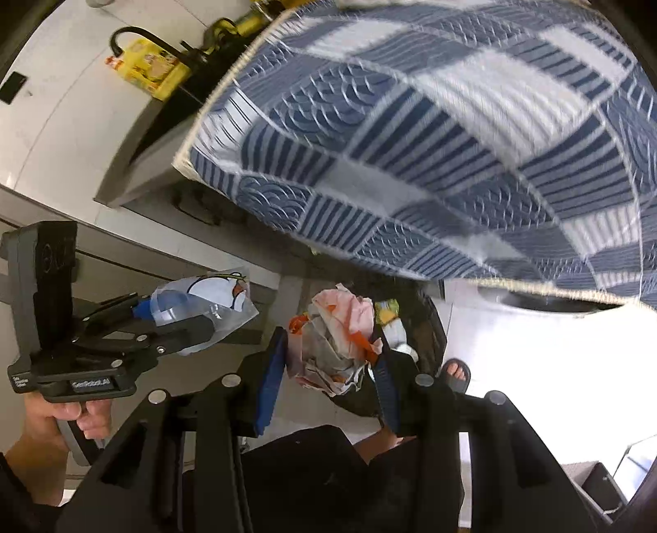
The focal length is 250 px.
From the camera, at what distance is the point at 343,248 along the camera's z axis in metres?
0.299

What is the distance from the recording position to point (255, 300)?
1.069m

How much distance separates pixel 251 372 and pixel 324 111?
14.1cm

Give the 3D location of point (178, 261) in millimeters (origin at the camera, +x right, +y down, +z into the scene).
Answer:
(-477, -33, 719)

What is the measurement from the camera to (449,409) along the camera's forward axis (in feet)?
0.192

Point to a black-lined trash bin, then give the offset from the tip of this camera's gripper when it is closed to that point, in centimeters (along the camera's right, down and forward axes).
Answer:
[427, 323], offset (17.4, 5.3, 27.6)

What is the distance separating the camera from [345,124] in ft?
0.414

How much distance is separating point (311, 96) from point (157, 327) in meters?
0.177

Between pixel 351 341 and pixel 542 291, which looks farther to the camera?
pixel 542 291

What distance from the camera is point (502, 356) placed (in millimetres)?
695

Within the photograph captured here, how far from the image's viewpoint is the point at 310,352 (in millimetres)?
100

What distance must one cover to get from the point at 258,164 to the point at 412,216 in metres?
0.147

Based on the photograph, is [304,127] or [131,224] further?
[131,224]

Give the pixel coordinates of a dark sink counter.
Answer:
(156,121)

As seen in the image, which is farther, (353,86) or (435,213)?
(435,213)

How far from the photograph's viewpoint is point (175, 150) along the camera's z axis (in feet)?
0.787

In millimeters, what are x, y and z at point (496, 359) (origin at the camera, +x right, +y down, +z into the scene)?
(604, 309, 705)

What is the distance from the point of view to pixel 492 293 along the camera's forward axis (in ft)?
1.467

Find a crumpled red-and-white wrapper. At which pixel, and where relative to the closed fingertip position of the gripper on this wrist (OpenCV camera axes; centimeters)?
(332, 344), offset (0.2, -0.8, -3.1)

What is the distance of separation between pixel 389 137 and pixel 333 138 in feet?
0.114
